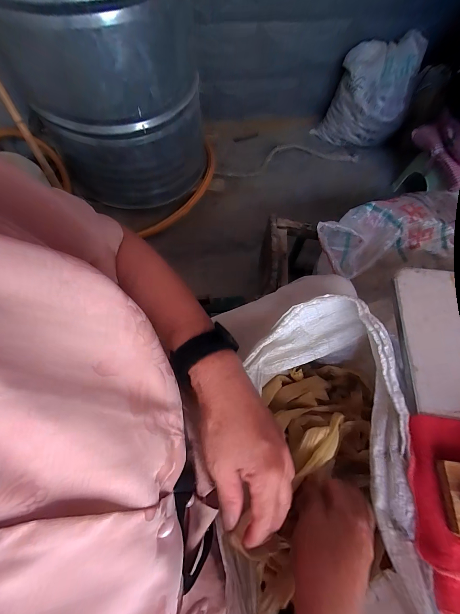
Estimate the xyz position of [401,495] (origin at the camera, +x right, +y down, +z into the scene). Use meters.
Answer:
(0.182, 0.200, 0.285)

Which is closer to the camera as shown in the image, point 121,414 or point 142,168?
point 121,414

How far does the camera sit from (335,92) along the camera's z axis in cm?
129.6

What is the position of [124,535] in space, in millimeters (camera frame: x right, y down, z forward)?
(-55, 119, 139)

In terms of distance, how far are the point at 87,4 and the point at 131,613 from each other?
906 mm

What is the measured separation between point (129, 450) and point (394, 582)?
0.31 meters

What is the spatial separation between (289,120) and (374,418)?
1.49m

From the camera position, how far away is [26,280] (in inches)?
5.20

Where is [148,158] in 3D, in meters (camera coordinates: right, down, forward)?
(-0.272, -0.497, 0.896)

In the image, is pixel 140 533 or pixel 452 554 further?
pixel 452 554

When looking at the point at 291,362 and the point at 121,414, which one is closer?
the point at 121,414

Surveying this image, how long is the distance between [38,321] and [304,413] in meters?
0.35

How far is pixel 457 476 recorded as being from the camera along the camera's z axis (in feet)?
0.85

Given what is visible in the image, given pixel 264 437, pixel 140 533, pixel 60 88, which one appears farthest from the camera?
pixel 60 88

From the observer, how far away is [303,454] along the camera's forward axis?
312 millimetres

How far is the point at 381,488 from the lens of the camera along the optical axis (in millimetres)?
295

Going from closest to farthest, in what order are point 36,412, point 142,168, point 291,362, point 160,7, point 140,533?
point 36,412, point 140,533, point 291,362, point 160,7, point 142,168

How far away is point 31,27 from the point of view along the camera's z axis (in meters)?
0.58

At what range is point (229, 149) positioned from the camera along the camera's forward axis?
1331 millimetres

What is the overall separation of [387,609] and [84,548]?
0.30 metres

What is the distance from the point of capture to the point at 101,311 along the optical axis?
0.512 ft

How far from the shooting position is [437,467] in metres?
0.27

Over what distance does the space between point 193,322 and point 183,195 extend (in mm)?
955
